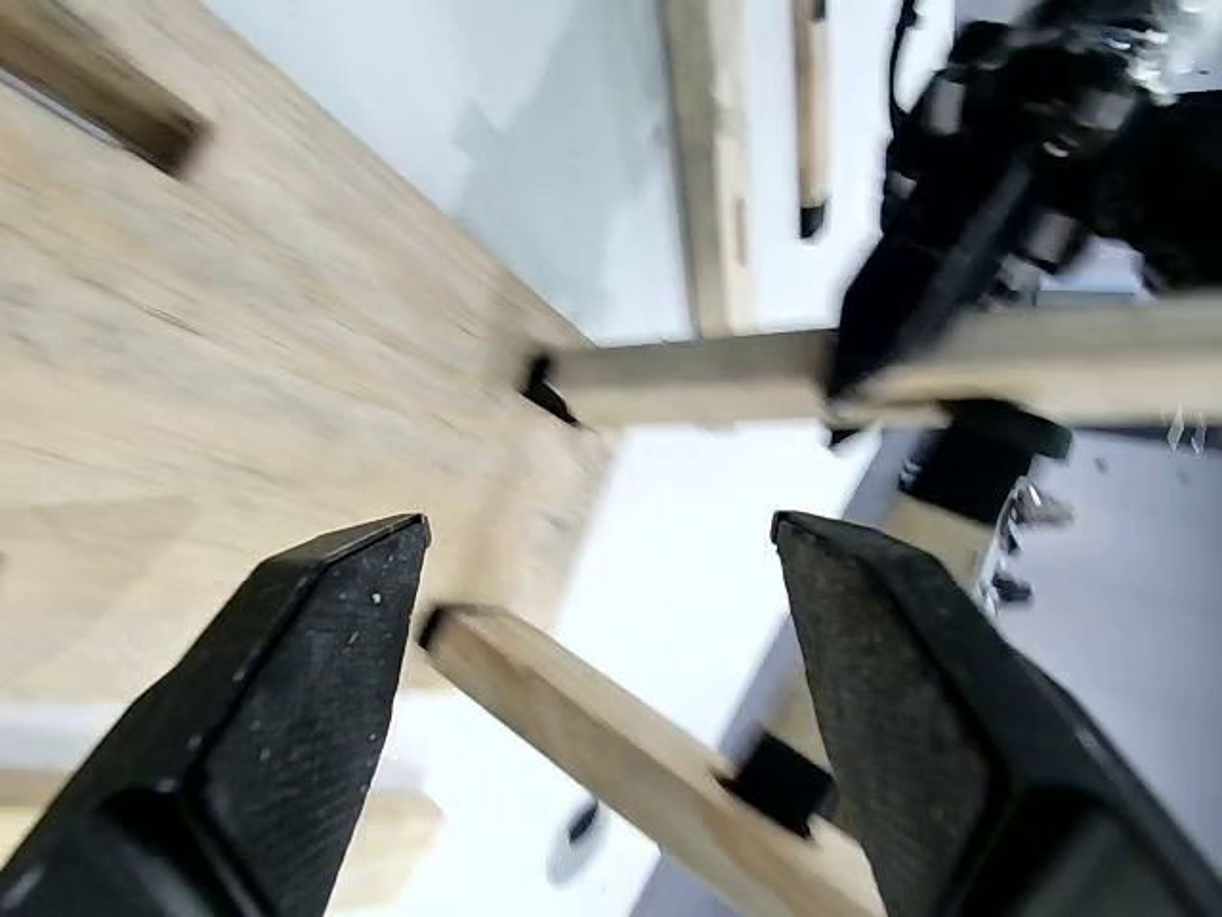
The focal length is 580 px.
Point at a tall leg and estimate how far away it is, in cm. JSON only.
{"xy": [611, 734], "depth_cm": 17.4}
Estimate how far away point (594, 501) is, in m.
0.245
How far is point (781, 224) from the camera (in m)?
0.363
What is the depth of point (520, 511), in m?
0.213
